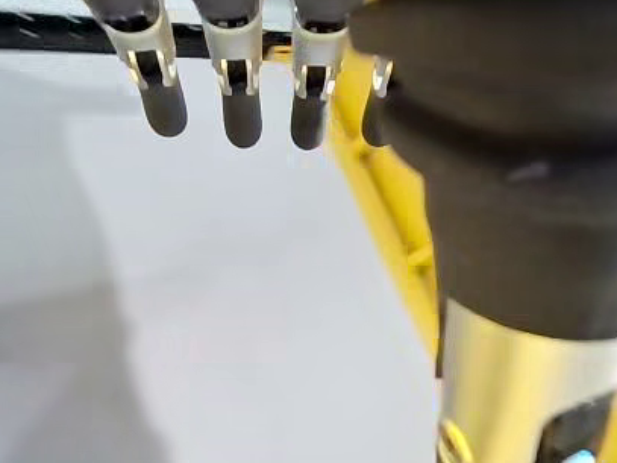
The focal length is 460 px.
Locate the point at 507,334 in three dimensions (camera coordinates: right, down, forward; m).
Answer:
(0.025, 0.013, 0.059)

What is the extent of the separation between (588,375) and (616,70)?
37 mm

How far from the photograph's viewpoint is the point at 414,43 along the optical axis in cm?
5.2

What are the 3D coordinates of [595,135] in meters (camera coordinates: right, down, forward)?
(0.029, -0.009, 0.047)

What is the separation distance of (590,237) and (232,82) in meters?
0.142

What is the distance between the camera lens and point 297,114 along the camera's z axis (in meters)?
0.192

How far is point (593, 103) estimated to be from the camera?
0.146 ft

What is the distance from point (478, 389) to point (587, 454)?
0.062ft

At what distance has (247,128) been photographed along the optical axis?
19.4 cm

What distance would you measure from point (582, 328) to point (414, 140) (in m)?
0.030

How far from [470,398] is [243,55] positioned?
123mm

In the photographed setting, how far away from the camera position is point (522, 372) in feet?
0.197

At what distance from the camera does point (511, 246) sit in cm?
5.3

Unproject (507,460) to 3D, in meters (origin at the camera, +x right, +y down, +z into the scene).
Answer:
(0.030, 0.034, 0.068)

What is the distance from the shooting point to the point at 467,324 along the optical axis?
0.206 ft

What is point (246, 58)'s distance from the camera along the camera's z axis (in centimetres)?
15.0

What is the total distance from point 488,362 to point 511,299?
1.1cm

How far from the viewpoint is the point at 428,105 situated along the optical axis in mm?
56
